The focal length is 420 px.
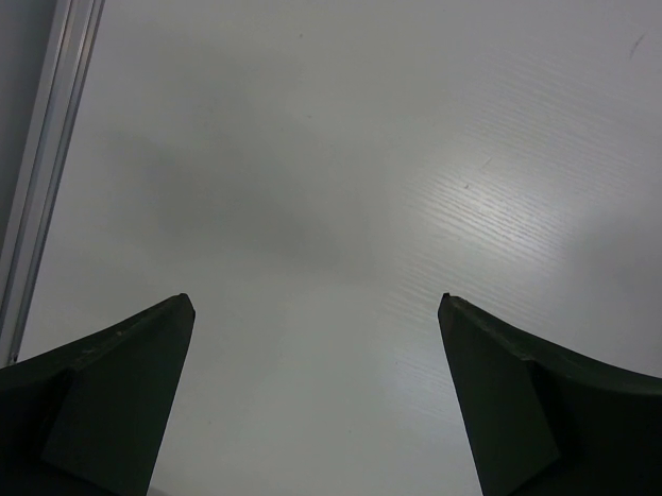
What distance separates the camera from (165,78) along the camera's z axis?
29.2 centimetres

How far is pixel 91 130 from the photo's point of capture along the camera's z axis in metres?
0.304

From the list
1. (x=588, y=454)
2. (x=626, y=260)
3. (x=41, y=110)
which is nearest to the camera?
(x=588, y=454)

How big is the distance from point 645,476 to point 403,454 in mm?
310

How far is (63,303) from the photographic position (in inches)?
13.18

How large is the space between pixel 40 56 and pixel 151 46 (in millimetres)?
95

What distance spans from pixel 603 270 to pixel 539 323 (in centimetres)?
5.7

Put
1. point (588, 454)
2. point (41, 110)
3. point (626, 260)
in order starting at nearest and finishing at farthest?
point (588, 454), point (626, 260), point (41, 110)

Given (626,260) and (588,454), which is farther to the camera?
(626,260)

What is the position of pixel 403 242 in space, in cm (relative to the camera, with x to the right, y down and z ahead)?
(5.2, -0.4, 29.9)

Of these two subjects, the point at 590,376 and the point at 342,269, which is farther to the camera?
the point at 342,269

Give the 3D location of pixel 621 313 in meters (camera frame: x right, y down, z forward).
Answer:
(0.209, 0.047, 0.295)

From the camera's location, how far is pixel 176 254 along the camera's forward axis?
1.040 feet

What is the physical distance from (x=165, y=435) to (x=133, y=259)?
0.154 m

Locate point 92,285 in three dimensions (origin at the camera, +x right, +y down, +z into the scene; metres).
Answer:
(-0.189, 0.030, 0.329)

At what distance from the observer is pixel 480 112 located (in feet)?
0.910

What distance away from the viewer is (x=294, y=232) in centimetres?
30.5

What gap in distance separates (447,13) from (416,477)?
34.7cm

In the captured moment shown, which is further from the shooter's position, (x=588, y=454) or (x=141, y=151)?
(x=141, y=151)

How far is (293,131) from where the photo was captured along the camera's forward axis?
0.291 metres

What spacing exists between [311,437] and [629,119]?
0.326m

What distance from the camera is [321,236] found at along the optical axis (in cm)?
30.4

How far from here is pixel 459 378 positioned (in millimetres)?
125
